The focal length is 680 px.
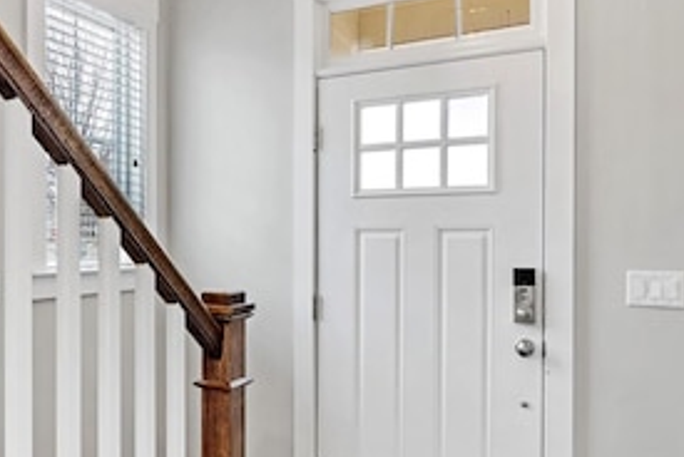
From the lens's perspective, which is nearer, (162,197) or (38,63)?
(38,63)

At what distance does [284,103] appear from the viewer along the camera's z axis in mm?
2872

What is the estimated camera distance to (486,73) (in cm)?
257

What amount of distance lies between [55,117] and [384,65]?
183 centimetres

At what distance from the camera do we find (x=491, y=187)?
8.39ft

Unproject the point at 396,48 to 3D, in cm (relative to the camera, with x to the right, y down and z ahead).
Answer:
(19, -71, 274)

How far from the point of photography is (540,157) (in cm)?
249

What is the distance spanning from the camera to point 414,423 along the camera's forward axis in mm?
2660

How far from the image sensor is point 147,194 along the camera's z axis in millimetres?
2965

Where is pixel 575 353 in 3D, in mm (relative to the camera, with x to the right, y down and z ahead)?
(770, 430, 2422)

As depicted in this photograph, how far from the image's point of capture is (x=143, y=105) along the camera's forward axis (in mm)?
2949

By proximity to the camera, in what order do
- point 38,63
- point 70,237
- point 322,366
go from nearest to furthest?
point 70,237, point 38,63, point 322,366

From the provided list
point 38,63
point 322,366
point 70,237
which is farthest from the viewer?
point 322,366

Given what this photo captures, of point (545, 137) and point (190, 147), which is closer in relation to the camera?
point (545, 137)

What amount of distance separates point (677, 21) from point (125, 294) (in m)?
2.24

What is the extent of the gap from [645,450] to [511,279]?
687 millimetres

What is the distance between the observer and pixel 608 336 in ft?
7.86

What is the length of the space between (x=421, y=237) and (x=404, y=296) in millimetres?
241

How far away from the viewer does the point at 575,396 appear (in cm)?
242

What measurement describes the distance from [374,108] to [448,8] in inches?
18.1

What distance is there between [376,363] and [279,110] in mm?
1129

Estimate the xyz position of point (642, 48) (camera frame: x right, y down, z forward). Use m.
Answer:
(0.96, -0.59, 2.38)

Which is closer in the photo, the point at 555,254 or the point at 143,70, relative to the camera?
the point at 555,254
